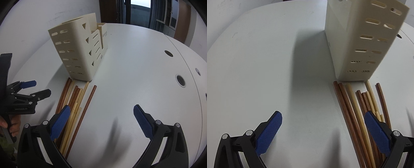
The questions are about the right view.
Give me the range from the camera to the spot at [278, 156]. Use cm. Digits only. 11.0
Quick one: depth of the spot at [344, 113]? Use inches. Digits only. 5.6
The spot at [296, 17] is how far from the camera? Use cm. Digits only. 27.7
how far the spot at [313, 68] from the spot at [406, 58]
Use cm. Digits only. 25.8
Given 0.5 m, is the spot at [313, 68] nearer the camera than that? yes
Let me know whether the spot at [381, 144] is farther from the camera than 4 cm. yes
